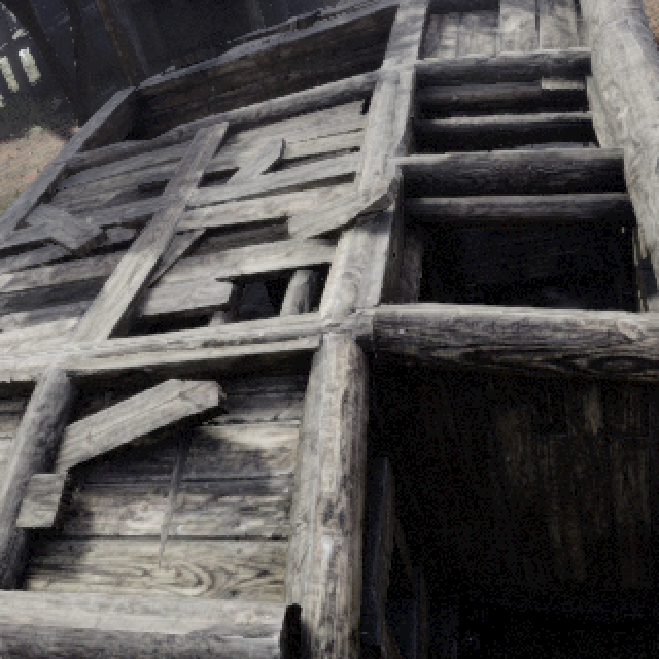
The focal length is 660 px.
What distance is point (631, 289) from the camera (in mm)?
7472

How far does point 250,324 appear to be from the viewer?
4.77 metres

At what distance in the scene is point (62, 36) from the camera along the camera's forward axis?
25803mm

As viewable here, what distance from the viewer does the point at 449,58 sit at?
7.93 meters

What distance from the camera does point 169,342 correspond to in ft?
15.7

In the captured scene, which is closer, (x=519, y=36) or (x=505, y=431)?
(x=505, y=431)

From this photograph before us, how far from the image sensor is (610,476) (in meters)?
4.93

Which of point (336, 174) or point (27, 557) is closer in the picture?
point (27, 557)

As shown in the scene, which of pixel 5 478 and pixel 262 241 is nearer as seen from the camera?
pixel 5 478

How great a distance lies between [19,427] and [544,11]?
25.5ft

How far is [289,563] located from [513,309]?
2.20 m

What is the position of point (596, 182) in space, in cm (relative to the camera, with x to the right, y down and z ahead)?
(207, -112, 598)

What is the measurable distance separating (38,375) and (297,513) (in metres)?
2.59

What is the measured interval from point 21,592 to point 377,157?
4.71 meters

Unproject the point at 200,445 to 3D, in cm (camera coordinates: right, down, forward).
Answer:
(-88, 79, 431)

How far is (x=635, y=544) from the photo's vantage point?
5196mm

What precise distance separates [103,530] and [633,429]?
355 cm

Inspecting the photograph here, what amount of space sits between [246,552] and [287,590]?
42 centimetres

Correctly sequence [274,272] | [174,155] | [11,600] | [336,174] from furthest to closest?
1. [174,155]
2. [336,174]
3. [274,272]
4. [11,600]

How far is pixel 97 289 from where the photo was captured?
20.1 feet

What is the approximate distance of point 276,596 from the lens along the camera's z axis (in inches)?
137

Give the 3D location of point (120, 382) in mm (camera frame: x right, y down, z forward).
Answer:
(-1590, 401, 4789)

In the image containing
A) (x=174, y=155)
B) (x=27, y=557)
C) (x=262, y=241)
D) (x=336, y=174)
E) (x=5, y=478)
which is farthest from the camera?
(x=174, y=155)
